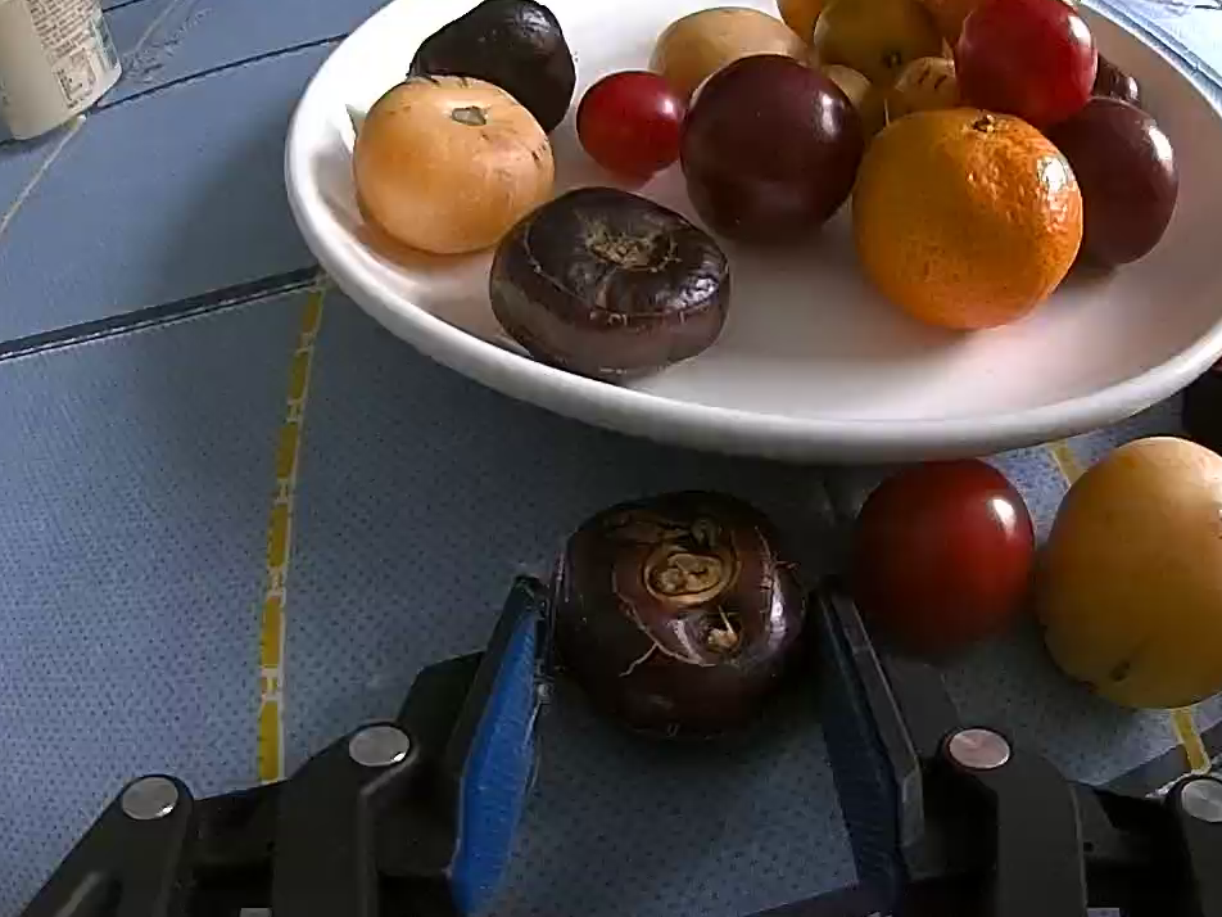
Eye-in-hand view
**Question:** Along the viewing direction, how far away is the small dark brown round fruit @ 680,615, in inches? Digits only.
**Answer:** 4.2

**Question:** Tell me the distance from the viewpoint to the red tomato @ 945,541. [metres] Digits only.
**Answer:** 0.112

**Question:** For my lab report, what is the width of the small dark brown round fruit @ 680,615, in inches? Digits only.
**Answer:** 1.4

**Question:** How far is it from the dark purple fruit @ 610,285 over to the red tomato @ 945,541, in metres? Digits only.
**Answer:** 0.070

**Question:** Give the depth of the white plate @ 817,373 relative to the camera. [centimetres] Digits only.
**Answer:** 15.3

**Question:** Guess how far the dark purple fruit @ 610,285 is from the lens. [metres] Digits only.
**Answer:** 0.137

